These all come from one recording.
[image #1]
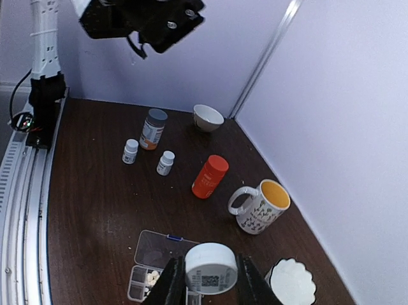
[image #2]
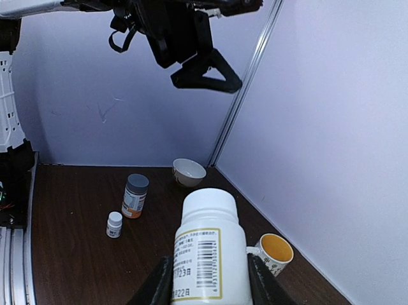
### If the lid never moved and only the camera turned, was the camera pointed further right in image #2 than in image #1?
yes

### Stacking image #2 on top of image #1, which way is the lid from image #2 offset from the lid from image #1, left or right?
left

